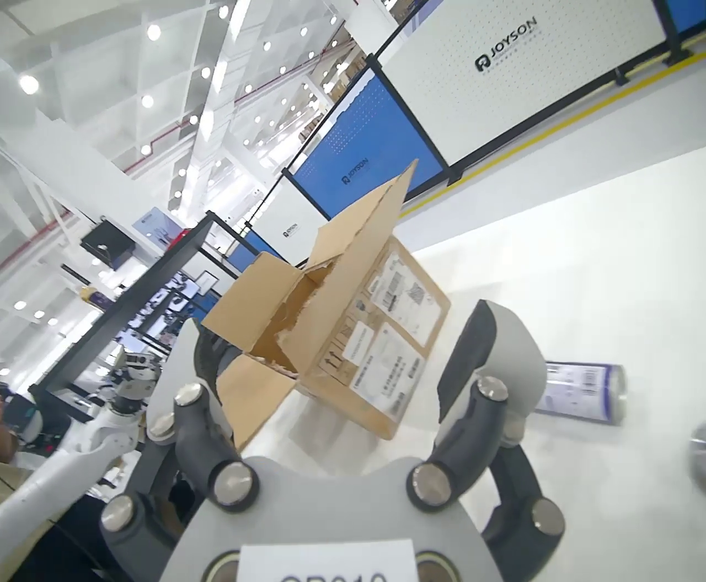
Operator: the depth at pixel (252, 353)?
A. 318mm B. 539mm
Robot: B.
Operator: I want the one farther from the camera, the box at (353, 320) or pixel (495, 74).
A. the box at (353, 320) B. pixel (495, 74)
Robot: B.
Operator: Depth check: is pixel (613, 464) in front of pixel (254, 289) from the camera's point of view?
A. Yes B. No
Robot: A.
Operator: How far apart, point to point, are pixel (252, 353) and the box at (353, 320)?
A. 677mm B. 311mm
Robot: B.
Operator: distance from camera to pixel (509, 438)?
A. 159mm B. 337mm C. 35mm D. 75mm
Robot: D.
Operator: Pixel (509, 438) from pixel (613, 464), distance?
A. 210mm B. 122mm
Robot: A.
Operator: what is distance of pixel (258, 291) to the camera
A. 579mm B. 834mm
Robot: A.
